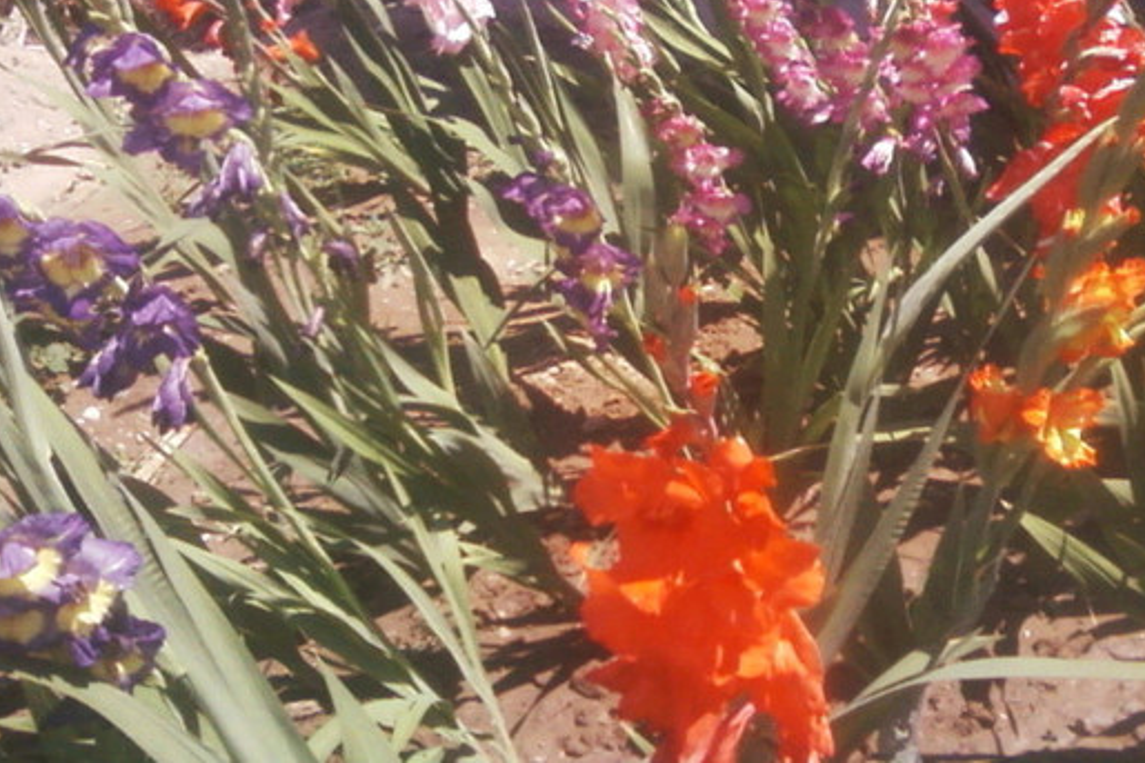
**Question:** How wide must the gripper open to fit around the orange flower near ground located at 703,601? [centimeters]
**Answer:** ~17.4 cm

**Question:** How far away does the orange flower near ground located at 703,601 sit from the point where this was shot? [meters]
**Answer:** ~1.740 m

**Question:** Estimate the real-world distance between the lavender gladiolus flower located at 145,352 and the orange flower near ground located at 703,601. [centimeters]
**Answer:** ~46.7 cm

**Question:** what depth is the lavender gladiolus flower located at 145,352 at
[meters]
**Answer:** ~1.837 m

